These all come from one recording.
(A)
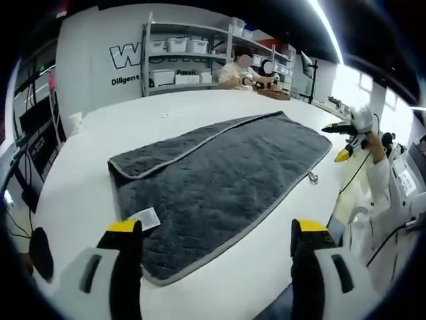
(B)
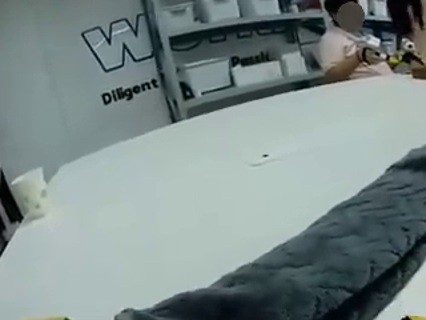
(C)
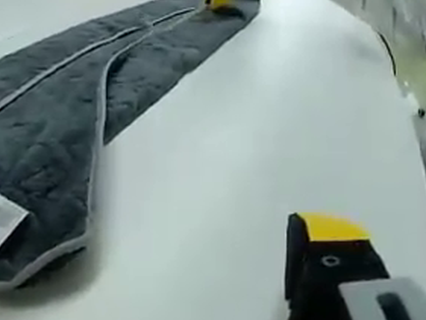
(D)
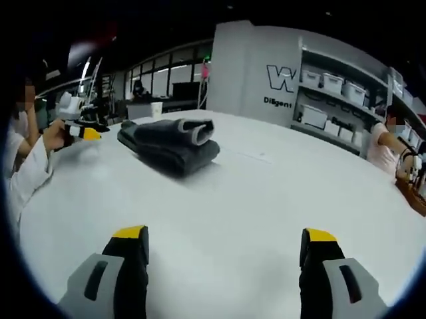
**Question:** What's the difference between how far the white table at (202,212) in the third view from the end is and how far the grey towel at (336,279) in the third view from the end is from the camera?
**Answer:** Roughly 19.4 cm.

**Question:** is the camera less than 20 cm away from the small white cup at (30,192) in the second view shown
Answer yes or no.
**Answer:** No.

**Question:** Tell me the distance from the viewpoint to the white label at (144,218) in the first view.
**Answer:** Roughly 15.2 cm.

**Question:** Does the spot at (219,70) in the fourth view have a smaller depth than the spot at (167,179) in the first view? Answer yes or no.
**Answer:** No.

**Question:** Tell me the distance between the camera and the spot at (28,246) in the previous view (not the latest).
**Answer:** Roughly 15.8 cm.

